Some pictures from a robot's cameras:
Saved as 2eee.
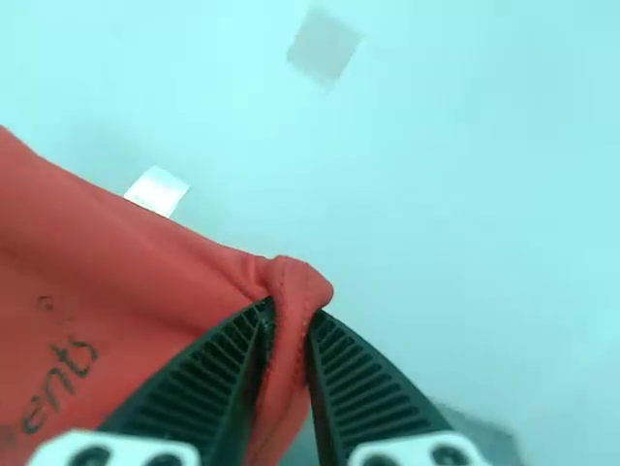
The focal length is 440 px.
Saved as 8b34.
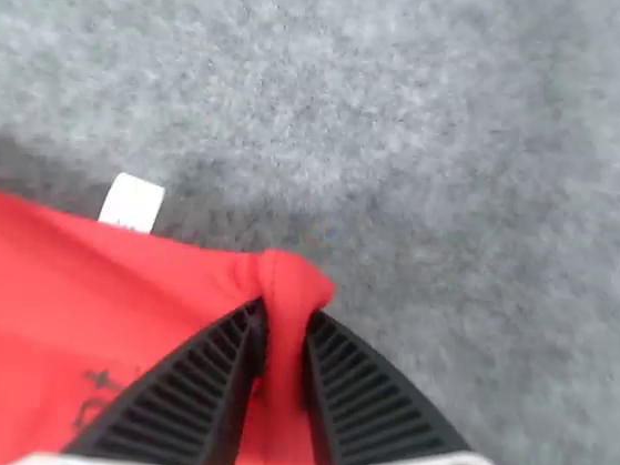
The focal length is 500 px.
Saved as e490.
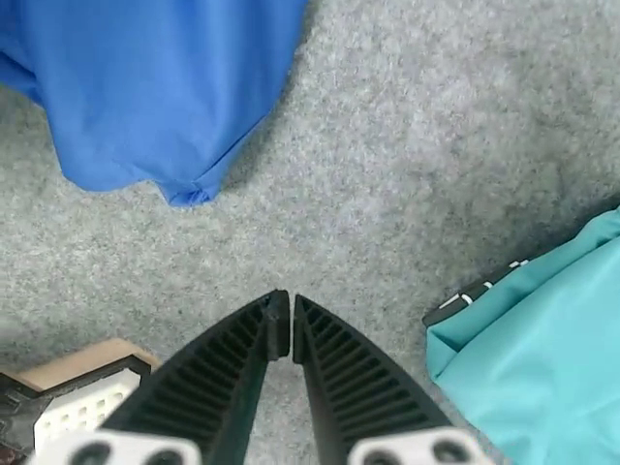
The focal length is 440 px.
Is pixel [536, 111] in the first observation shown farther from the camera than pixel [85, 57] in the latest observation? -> Yes.
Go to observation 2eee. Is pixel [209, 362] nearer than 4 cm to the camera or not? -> No.
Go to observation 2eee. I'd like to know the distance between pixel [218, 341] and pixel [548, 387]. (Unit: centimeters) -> 66.3 cm.
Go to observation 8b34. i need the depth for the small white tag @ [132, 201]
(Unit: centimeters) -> 16.7 cm.
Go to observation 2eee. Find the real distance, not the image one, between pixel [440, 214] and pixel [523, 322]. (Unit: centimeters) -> 19.9 cm.
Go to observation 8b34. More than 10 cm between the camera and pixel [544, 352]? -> Yes.
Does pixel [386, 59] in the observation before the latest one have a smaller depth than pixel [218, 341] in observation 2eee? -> No.
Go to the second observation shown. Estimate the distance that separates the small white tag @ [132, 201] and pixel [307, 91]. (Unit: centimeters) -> 7.0 cm.
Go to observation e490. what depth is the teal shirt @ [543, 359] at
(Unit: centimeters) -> 23.7 cm.
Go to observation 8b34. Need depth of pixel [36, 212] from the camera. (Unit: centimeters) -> 15.7 cm.
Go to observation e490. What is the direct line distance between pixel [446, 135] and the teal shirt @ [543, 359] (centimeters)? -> 13.2 cm.
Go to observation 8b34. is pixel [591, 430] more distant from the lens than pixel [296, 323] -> Yes.
